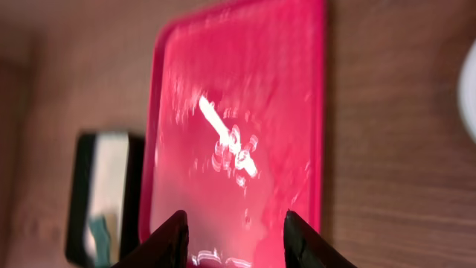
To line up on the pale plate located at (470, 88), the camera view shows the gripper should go up.
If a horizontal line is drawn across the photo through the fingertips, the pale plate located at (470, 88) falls above it.
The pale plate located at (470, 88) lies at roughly 0.216 meters from the camera.
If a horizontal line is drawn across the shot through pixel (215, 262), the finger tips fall above it.
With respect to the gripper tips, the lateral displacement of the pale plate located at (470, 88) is 0.210 meters to the right.
